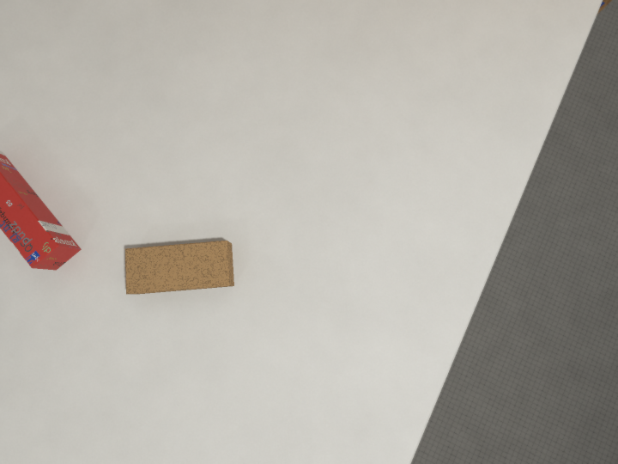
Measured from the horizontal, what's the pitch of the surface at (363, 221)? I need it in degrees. 0
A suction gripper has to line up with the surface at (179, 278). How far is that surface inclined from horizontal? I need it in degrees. 0
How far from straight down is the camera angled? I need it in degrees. 8
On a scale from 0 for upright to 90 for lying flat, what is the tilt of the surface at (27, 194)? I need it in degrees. 0
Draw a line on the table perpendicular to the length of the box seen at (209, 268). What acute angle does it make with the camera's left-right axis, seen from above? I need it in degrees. 85
